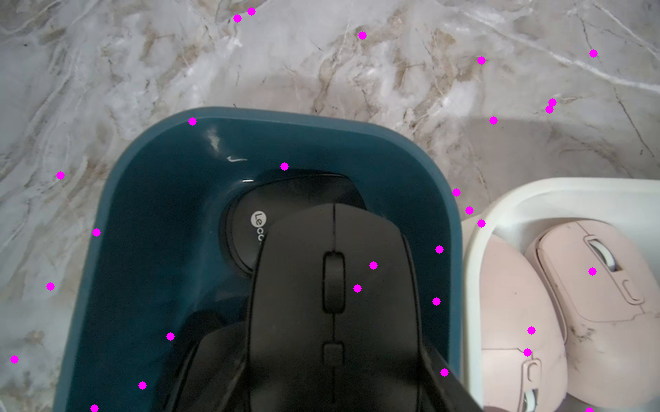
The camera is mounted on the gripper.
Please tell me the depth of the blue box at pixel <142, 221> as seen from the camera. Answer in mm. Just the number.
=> 121
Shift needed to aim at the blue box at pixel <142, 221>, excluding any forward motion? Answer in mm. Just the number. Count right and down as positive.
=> -96, -30
